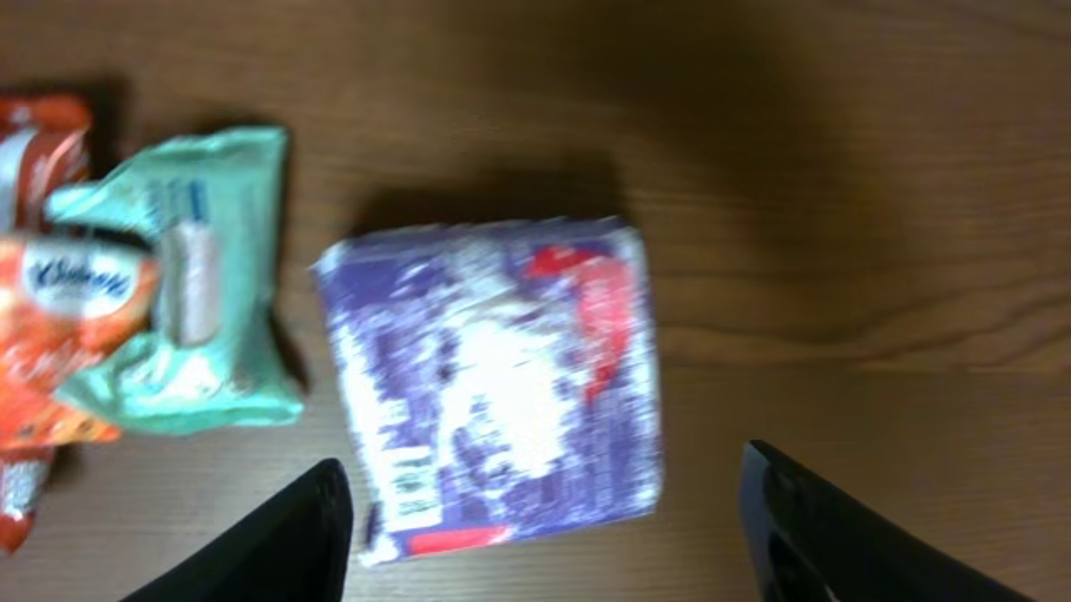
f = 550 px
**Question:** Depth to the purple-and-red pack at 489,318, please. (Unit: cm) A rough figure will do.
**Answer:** 20 cm

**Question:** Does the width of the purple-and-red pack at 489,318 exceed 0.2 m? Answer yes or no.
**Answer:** no

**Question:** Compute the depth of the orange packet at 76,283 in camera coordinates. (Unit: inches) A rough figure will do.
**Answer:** 7 in

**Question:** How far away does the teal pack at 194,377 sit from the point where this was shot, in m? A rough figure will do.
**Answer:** 0.20 m

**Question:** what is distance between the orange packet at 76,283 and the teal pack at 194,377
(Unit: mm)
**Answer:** 52 mm

